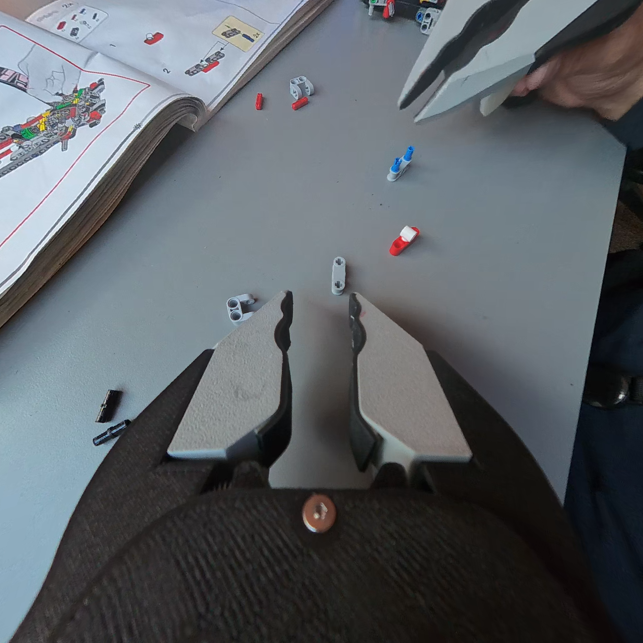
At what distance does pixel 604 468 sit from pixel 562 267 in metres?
0.138

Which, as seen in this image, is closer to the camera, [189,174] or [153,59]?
[189,174]

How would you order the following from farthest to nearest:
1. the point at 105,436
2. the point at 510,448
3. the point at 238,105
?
the point at 238,105
the point at 105,436
the point at 510,448

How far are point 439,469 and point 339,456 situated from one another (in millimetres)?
92

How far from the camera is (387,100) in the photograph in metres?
0.239

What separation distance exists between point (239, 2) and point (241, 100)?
0.117 m

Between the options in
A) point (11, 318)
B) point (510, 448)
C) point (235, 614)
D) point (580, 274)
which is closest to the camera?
point (235, 614)

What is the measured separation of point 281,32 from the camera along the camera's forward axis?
0.250 metres

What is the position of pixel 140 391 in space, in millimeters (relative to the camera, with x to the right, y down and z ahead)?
(-96, 37, 147)

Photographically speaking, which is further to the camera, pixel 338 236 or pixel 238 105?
pixel 238 105

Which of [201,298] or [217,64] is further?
[217,64]

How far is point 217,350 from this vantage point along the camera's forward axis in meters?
0.094

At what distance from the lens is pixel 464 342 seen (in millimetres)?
169

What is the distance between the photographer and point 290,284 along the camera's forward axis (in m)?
0.175

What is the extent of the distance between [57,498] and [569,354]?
28.5 centimetres

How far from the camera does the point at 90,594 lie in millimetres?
41

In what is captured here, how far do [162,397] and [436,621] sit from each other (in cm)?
7.4

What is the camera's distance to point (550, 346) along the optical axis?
17.1cm

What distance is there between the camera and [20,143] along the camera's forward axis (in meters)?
0.182

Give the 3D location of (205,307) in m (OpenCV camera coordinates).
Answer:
(-0.069, -0.008, 0.166)

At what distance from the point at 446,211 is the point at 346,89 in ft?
0.479

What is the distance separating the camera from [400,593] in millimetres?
41

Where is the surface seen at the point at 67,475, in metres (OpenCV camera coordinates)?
(-0.121, 0.073, 0.133)
